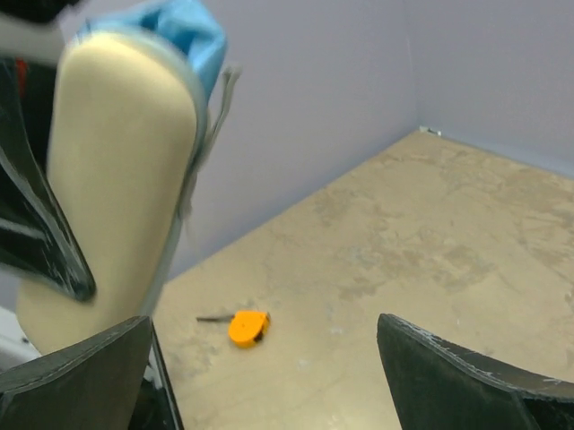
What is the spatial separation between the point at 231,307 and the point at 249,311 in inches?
2.30

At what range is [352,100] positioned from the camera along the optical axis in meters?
0.834

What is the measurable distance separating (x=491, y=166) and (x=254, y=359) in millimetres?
549

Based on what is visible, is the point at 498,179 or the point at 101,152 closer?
the point at 101,152

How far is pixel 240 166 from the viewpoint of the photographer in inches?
30.56

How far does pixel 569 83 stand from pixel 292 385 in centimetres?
59.7

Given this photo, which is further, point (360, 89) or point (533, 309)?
point (360, 89)

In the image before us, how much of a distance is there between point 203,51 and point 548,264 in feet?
1.820

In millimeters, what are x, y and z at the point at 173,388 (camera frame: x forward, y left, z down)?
(573, 172, 262)

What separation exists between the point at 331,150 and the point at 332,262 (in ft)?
0.957

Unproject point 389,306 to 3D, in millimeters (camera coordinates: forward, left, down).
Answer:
(565, -146, 132)

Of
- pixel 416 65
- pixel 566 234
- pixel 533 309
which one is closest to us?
pixel 533 309

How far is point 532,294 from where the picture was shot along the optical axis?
1.678ft

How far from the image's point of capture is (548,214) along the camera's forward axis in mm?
606

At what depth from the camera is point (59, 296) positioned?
0.190 m

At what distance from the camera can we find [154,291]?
19.1cm

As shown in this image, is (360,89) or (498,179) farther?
(360,89)

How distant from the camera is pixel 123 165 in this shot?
0.523 feet

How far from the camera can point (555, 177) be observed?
0.659 metres

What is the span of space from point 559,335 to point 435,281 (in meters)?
0.157

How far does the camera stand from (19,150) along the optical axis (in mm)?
175

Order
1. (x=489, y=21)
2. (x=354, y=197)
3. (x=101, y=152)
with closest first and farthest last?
(x=101, y=152) < (x=489, y=21) < (x=354, y=197)

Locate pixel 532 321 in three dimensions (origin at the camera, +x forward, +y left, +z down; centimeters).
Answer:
(48.3, -29.8, 12.9)
